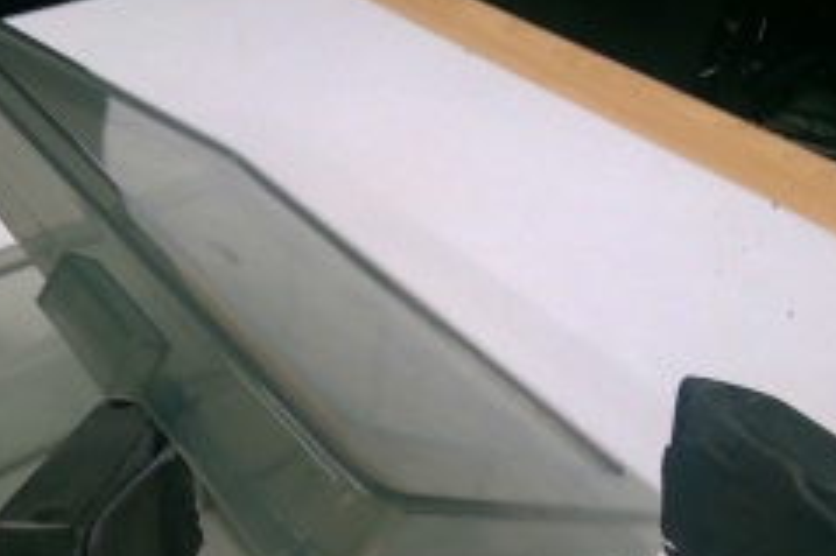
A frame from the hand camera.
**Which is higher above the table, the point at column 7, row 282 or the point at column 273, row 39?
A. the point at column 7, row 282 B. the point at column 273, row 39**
A. the point at column 7, row 282

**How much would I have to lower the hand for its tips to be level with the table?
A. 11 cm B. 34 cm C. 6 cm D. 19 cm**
A. 11 cm

